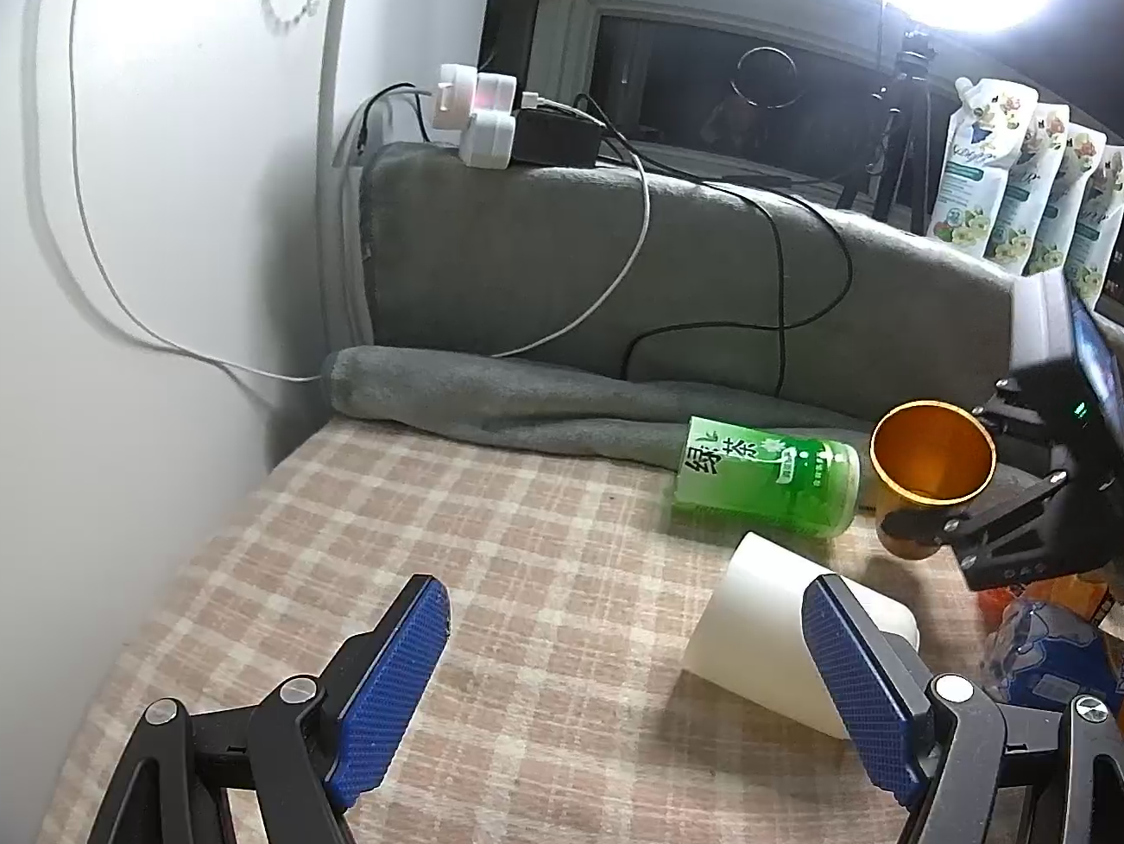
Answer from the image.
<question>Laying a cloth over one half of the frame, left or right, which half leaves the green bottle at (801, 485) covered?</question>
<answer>Right</answer>
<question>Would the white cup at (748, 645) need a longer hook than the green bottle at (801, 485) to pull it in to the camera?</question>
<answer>No</answer>
